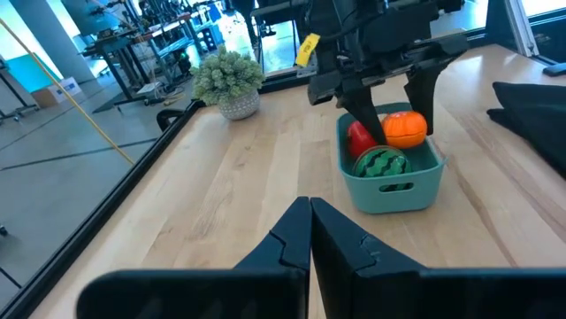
Q: Depth of the spot at 354,133 from the viewer, in m?
A: 0.359m
Q: Which has the larger distance to the camera, the spot at 340,179 or the spot at 91,94?
A: The spot at 91,94
Q: Would the spot at 53,167 be farther from the viewpoint than the spot at 471,228? Return a boolean.
A: True
Q: What distance separates the spot at 313,111 from the camera, in m?
A: 0.567m
